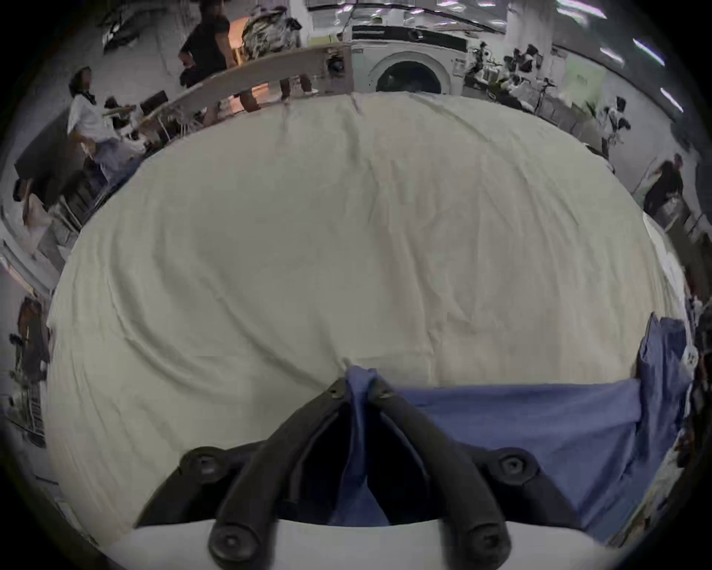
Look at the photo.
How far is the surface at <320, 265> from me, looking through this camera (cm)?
Estimated at 13.8 cm.

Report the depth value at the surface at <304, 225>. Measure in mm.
Approximately 155 mm.

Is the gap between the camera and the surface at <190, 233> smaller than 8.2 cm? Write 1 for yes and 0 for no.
0

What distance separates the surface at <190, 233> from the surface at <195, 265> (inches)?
1.9 in or so.

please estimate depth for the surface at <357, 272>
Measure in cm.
It's 13.4 cm away.

